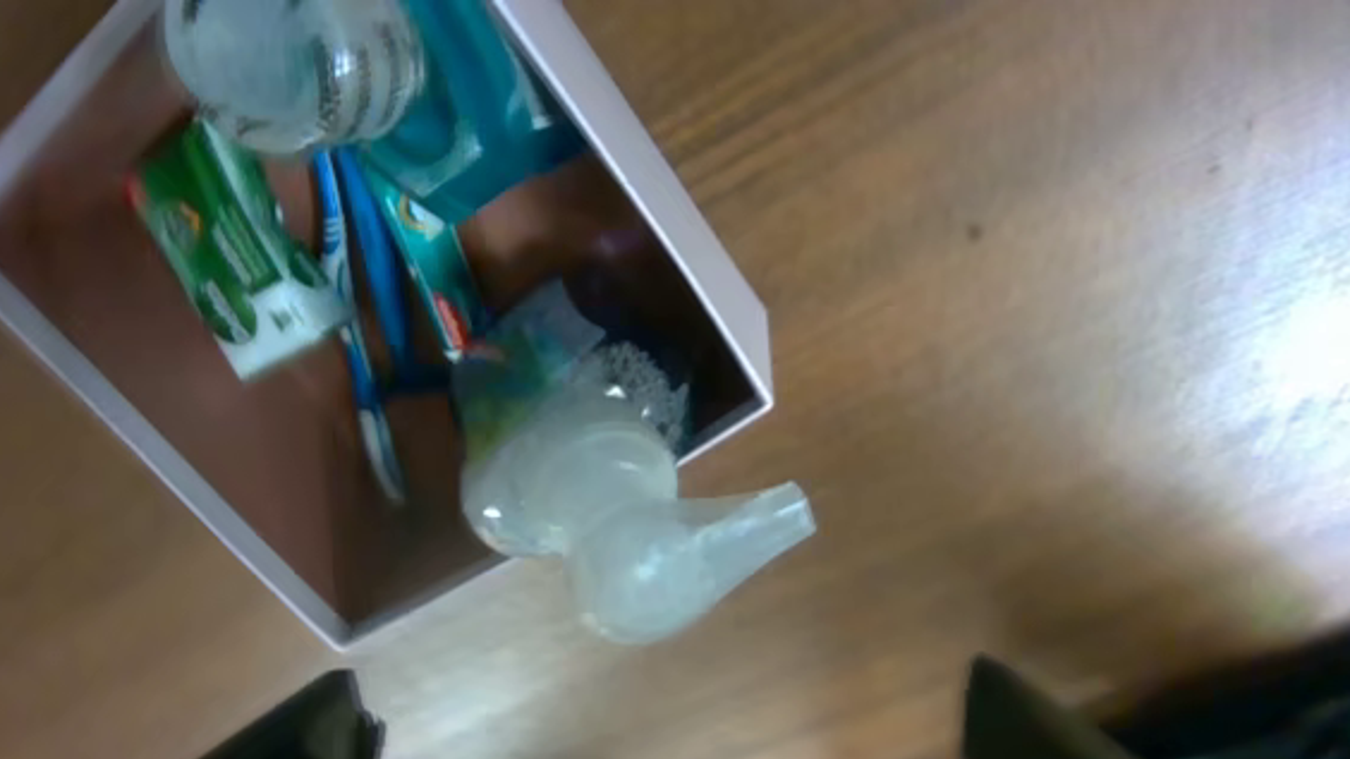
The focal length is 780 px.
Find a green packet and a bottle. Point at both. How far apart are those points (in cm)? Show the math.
Green packet: at (264, 298), depth ≈ 29.2 cm
Bottle: at (573, 487), depth ≈ 19.7 cm
Offset in the image plane ≈ 14.0 cm
Depth offset = 29.2 - 19.7 = 9.5 cm
Straight-line distance = √(offset in the image plane² + depth offset²) = √(14.0² + 9.5²) = 16.9 cm
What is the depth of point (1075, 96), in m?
0.263
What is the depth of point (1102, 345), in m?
0.298
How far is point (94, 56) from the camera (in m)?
0.257
